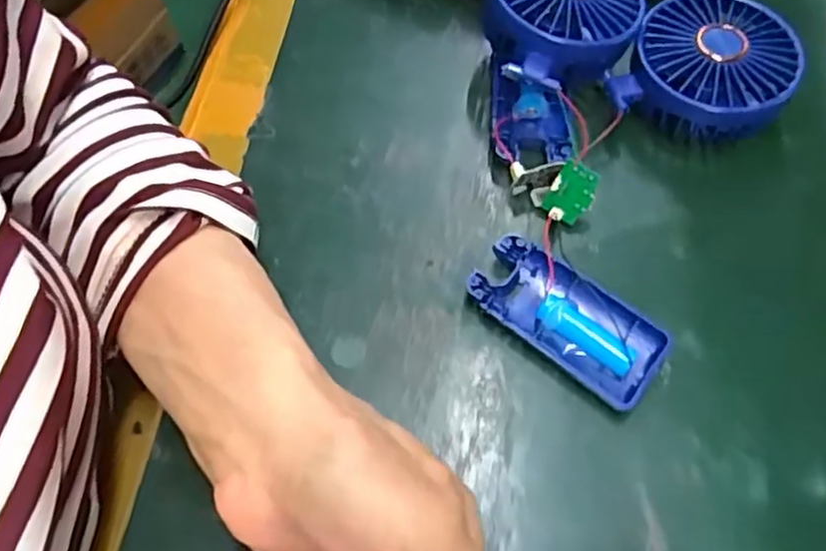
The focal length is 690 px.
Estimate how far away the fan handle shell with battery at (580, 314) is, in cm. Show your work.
Edges: (471, 274), (642, 395)
True size ≈ 10.0 cm
Apparent size = √((642 − 471)² + (395 − 274)²) = 209 px
Distance = focal length × true size ÷ apparent size = 690 × 10.0 ÷ 209 = 33.0 cm
